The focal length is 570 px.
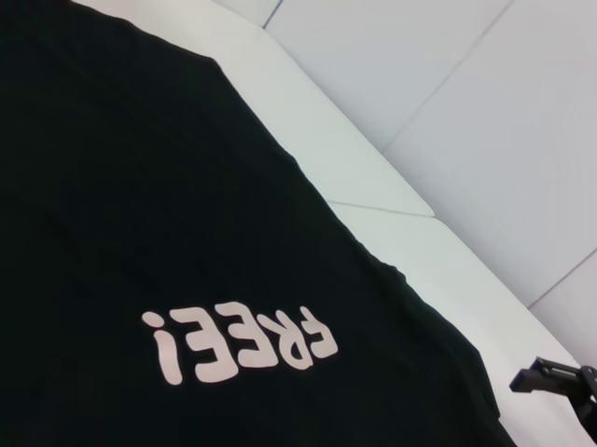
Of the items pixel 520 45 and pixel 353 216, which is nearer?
pixel 353 216

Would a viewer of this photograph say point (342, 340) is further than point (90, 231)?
Yes

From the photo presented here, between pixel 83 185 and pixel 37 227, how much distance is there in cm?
6.7

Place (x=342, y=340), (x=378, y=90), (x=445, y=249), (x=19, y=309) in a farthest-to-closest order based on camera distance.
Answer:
(x=378, y=90), (x=445, y=249), (x=342, y=340), (x=19, y=309)

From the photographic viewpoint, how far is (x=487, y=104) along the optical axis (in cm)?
95.0

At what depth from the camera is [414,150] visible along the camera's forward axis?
102.1 centimetres

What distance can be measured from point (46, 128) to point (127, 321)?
180mm

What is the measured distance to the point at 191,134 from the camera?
1.888 ft

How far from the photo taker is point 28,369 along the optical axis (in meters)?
0.27

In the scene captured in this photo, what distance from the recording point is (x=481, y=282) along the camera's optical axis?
842 mm

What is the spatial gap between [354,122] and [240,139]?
486mm

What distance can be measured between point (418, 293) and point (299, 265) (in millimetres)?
199

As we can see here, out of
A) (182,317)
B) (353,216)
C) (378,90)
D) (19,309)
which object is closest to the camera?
(19,309)

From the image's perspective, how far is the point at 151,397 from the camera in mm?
298

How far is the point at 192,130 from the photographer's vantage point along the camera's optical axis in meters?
0.58

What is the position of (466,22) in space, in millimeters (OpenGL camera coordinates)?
(294, 345, -967)

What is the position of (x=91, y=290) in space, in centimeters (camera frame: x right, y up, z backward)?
(-11.5, -3.6, -32.9)

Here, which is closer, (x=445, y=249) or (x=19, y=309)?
(x=19, y=309)

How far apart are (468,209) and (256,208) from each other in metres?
0.54

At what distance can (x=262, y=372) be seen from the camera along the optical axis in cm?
36.9

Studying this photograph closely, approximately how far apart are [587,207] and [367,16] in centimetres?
51.4

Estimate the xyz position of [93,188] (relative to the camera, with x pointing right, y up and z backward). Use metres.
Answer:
(-0.140, 0.027, -0.404)

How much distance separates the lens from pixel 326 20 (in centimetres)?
111.0
